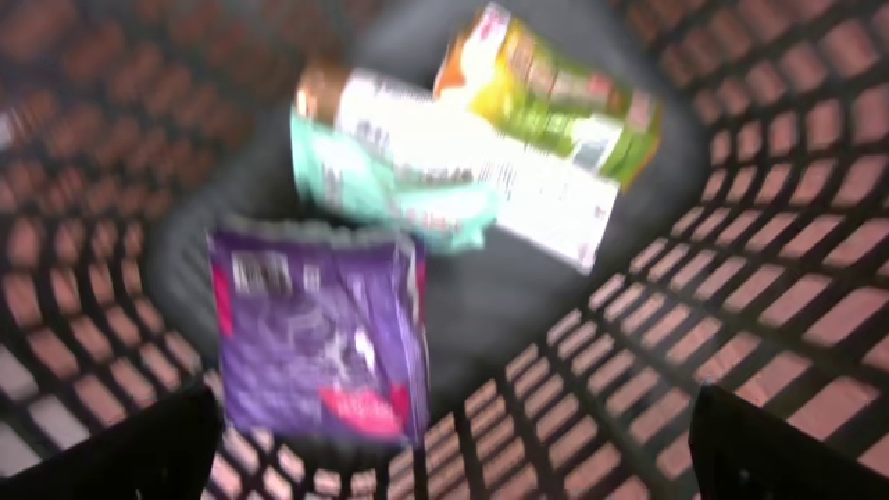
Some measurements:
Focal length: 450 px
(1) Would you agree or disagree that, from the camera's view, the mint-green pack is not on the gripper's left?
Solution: Disagree.
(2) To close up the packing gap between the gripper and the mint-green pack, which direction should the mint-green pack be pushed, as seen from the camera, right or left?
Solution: Right.
